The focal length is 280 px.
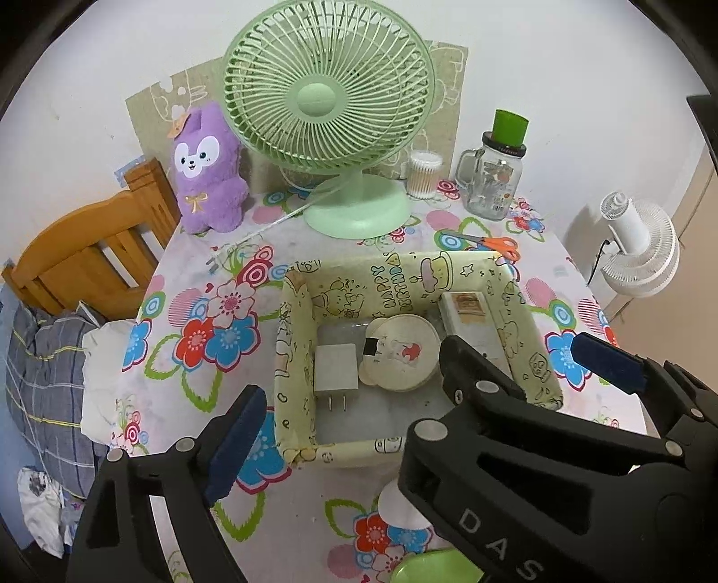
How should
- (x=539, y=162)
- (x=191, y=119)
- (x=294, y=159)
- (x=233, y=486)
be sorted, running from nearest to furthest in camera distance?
(x=233, y=486)
(x=294, y=159)
(x=191, y=119)
(x=539, y=162)

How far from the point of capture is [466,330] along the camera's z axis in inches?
9.01

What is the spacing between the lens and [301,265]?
8.68 inches

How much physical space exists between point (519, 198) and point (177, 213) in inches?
27.25

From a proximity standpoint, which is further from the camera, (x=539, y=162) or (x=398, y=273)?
(x=539, y=162)

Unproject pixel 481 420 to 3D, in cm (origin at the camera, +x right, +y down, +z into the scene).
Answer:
(3.4, 3.0, 6.9)

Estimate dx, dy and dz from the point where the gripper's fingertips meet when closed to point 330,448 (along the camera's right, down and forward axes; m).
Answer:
(-0.017, 0.041, 0.010)

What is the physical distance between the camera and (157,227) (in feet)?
1.415

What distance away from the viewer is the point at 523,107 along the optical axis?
350 mm

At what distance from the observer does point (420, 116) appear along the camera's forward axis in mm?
222

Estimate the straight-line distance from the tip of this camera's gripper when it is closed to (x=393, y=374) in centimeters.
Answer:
11.2

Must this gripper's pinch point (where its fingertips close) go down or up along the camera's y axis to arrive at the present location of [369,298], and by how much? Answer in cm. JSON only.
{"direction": "up", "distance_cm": 4.9}

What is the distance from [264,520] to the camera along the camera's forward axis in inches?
7.32

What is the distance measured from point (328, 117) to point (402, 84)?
0.074 metres

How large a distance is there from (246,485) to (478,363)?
0.775 feet

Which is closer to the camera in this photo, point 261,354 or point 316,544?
point 316,544

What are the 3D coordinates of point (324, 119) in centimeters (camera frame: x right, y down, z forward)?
(-3.5, -17.7, 20.5)

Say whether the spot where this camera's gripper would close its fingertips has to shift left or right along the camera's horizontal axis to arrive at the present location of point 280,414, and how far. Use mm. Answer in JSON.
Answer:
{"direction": "left", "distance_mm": 49}

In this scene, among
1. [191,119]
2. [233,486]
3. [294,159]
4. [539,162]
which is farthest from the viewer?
[539,162]

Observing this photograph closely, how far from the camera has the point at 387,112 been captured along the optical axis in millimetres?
202

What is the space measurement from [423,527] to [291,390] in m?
0.159

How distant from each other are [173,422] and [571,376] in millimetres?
459

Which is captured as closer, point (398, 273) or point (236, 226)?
point (398, 273)

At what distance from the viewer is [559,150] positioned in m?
0.422

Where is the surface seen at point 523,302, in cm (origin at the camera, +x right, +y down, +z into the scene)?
(13.2, -0.9, 19.8)

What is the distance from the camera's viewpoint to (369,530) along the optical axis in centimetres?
18.4

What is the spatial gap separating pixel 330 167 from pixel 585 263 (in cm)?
98.2
